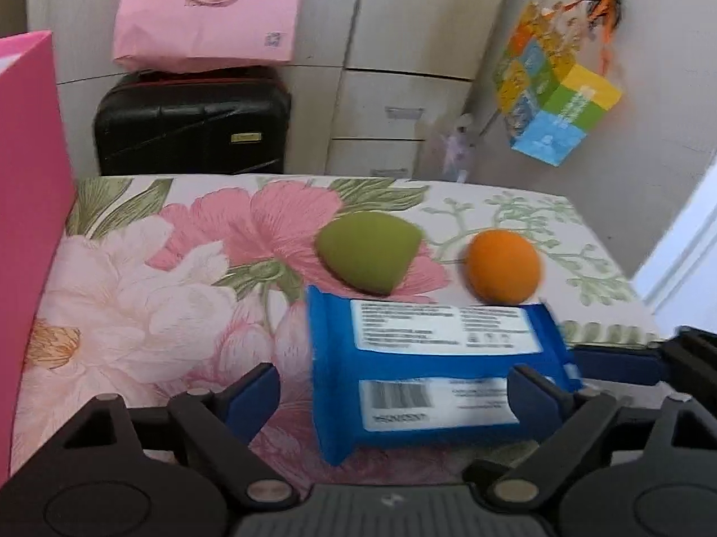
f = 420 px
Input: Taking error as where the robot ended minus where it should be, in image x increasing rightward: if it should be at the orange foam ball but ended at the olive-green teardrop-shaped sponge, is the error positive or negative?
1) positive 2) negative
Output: 2
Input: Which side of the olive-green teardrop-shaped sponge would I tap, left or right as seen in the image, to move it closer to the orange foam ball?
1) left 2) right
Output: 1
